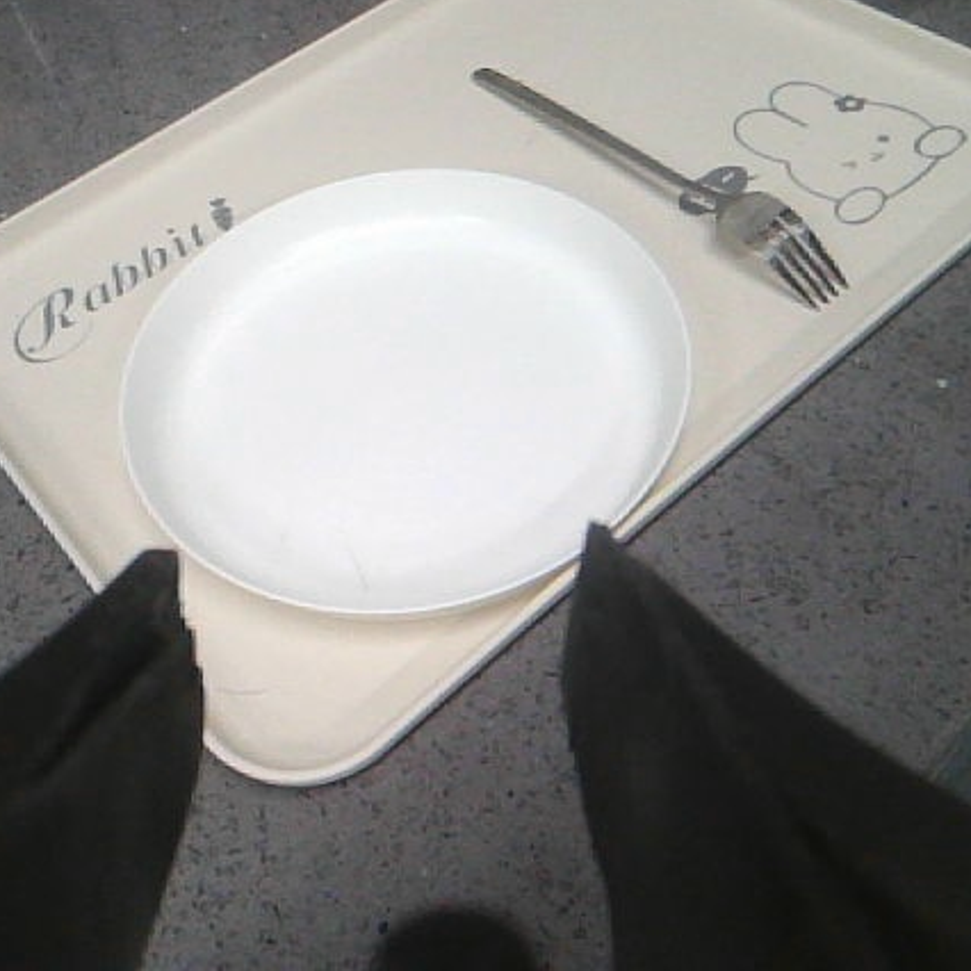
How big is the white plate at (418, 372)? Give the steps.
True size ≈ 18.1 cm
Opposite edges: (124, 393), (687, 393)
Size in pixels = 687 − 124 = 563 px
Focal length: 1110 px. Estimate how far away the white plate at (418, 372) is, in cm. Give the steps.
Distance = focal length × true size / size in pixels = 1110 × 18.1 / 563 = 35.7 cm
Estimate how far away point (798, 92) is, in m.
0.449
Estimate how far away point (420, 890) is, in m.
0.278
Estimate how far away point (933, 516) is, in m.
0.325
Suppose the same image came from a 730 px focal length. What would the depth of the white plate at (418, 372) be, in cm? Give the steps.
Distance = focal length × true size / size in pixels = 730 × 18.1 / 563 = 23.5 cm
